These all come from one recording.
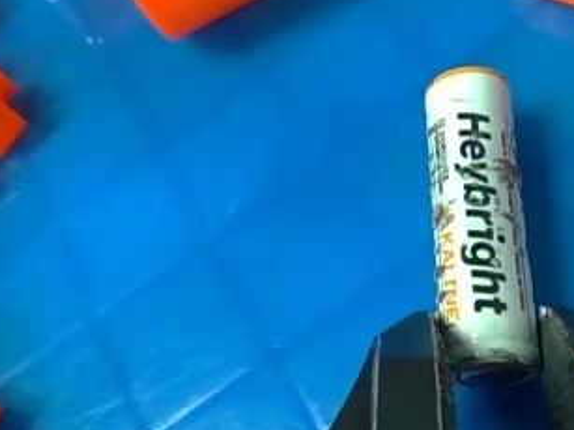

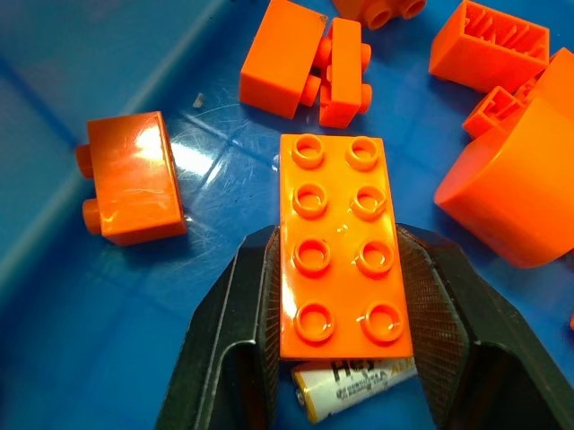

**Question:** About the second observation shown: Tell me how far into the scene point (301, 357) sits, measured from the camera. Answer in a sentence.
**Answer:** Relative to the camera, point (301, 357) sits at a depth of 84 millimeters.

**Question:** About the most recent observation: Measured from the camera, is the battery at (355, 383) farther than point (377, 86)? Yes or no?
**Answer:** no

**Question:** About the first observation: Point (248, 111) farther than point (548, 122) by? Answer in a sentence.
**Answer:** The distance from the camera to point (248, 111) exceeds that to point (548, 122) by 26 millimeters.

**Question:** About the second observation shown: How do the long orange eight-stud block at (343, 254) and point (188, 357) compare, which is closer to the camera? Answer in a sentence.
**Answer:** From the camera's viewpoint, the closer of the long orange eight-stud block at (343, 254) and point (188, 357) is point (188, 357).

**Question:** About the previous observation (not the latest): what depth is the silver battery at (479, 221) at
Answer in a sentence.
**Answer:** In camera coordinates, the silver battery at (479, 221) has a depth of 100 millimeters.

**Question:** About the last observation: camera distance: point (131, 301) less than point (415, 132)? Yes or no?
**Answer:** yes

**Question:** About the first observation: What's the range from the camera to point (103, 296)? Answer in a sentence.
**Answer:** Point (103, 296) is at a depth of 137 millimeters.

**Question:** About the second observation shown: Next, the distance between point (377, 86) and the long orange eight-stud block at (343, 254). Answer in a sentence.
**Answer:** In the real scene, point (377, 86) and the long orange eight-stud block at (343, 254) are separated by 71 millimeters, point to point.

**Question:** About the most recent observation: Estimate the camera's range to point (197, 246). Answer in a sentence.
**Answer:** Point (197, 246) is at a depth of 100 millimeters.

